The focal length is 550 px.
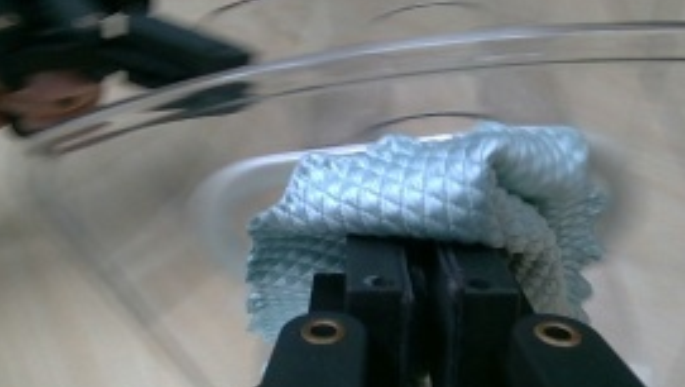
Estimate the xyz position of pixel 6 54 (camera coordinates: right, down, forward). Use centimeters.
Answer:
(-9.6, -4.0, 15.9)

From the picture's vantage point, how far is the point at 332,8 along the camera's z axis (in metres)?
0.43

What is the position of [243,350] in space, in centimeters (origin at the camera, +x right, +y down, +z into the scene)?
(-4.1, 6.5, 22.6)

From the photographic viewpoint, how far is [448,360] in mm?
74

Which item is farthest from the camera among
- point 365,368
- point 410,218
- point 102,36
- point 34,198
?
point 34,198

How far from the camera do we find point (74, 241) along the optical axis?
29.3 cm

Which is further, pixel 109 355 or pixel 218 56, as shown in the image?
pixel 109 355

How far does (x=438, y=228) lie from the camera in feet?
0.28

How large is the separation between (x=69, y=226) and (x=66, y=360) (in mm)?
89

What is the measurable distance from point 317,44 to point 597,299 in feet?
0.87

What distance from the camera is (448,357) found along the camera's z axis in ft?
0.24

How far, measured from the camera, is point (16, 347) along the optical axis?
25.0 cm

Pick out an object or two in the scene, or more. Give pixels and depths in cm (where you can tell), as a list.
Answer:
- cloth (436, 190): 8.5 cm
- clear wall (577, 39)

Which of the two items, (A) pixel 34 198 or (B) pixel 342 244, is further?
(A) pixel 34 198

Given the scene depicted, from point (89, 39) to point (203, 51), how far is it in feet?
0.10

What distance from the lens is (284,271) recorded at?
0.10 m

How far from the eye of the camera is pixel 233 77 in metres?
0.17
